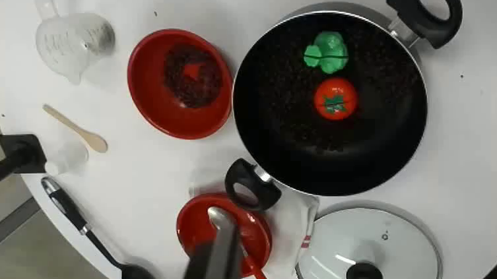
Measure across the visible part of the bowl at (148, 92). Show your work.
Physical span ≈ 16.2 cm
Edge pixels: (179, 29), (179, 138)
Span in the image = 138 - 29 = 109 px
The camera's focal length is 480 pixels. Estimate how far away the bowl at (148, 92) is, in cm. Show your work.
Distance from the camera = focal length × physical span / span in the image = 480 × 16.2 / 109 = 71.3 cm
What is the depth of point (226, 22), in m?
0.683
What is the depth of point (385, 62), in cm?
62.7
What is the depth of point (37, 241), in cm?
193.4
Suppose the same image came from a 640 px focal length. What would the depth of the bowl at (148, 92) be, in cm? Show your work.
Distance from the camera = focal length × physical span / span in the image = 640 × 16.2 / 109 = 95.1 cm
